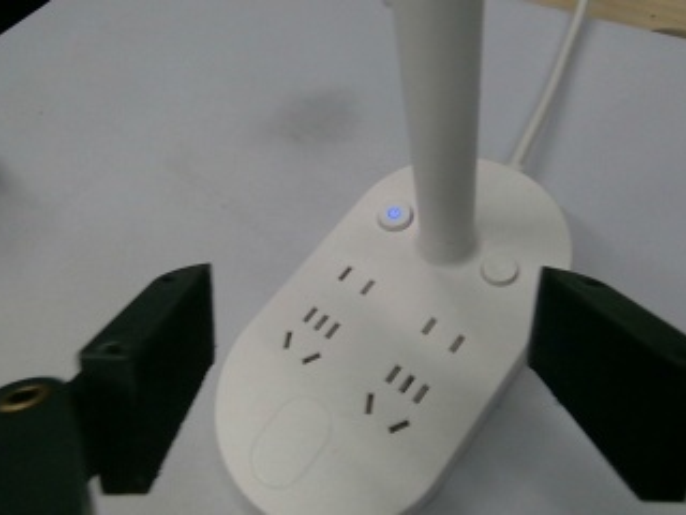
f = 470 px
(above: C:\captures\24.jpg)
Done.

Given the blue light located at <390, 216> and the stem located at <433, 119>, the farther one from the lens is the blue light.
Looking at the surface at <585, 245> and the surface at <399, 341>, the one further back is the surface at <585, 245>.
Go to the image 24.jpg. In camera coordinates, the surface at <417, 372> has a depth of 7.0 inches.
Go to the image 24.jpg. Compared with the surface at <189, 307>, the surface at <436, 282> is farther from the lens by 4.3 inches.
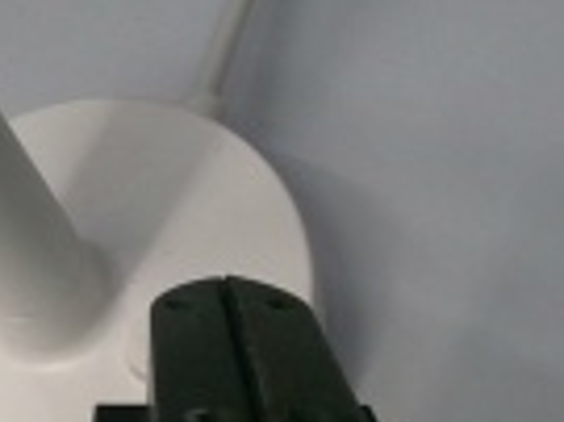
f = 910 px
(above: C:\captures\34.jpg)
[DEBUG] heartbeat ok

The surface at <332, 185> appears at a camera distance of 8.4 inches.
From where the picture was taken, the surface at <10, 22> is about 10.0 inches away.
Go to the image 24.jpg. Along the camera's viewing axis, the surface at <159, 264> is 10.7 inches out.
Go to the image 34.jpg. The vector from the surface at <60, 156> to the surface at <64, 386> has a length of 2.1 inches.
